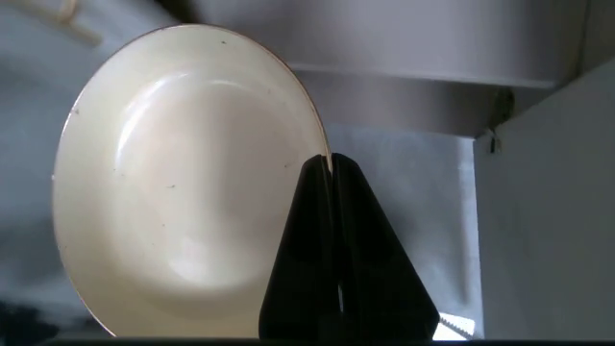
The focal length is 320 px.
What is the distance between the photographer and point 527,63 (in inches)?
12.46

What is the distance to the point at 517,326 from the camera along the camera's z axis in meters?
0.433

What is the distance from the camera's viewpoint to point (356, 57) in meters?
0.350

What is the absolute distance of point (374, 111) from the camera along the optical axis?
2.148 feet

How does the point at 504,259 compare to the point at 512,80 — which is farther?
the point at 504,259

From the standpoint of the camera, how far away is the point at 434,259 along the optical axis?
70.7cm

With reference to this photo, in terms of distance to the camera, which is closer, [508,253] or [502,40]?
[502,40]

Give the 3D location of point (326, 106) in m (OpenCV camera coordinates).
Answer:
(0.043, -0.142, 0.676)

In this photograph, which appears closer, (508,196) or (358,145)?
(508,196)

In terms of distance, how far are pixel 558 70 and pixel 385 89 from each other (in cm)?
36.1

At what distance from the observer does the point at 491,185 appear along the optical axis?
501 millimetres

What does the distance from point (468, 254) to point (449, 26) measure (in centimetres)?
53.1

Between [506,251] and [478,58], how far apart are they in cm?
28.7

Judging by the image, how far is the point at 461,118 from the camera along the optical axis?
1.996 feet

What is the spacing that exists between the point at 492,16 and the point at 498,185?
0.250m

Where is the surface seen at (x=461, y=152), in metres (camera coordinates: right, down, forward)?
(0.348, -0.044, 0.702)

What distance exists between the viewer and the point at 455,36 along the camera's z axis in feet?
1.087

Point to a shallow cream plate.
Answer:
(183, 183)
